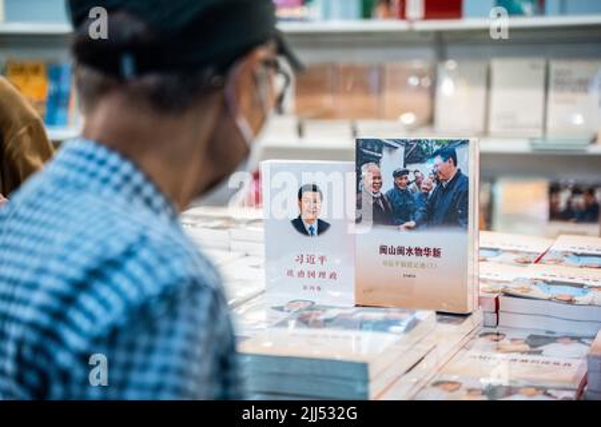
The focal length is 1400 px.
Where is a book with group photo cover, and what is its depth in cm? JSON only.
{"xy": [513, 367], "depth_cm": 168.0}
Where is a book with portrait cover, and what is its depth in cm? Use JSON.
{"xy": [335, 351], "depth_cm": 149.5}
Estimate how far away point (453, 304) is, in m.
1.815
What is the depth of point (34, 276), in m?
1.214
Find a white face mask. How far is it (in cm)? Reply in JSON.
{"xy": [247, 127], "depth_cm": 133.4}
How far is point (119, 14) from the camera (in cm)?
126.2
